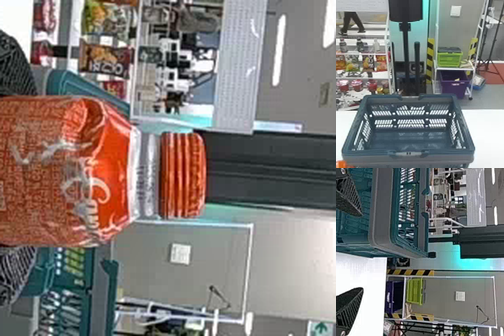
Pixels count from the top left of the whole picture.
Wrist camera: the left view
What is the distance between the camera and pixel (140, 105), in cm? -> 149.8
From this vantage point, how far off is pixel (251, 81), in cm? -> 161.0
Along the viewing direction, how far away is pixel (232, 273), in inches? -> 89.2
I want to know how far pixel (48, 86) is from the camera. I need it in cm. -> 26.3
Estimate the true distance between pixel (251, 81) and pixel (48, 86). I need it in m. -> 1.470
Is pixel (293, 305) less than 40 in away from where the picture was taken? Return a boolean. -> False
